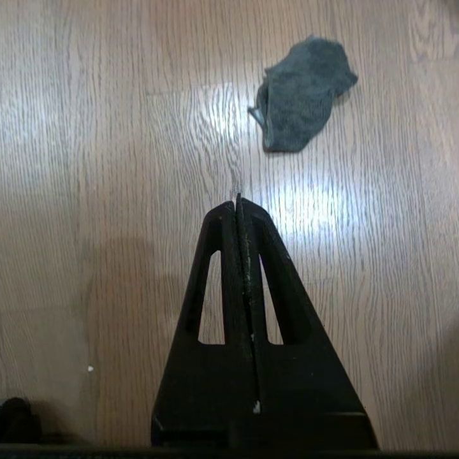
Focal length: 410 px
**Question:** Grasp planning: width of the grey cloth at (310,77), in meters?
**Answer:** Maybe 0.11 m.

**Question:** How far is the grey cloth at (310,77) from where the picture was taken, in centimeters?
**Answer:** The camera is 53 cm from the grey cloth at (310,77).

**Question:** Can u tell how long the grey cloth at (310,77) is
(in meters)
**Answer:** Probably 0.16 m.

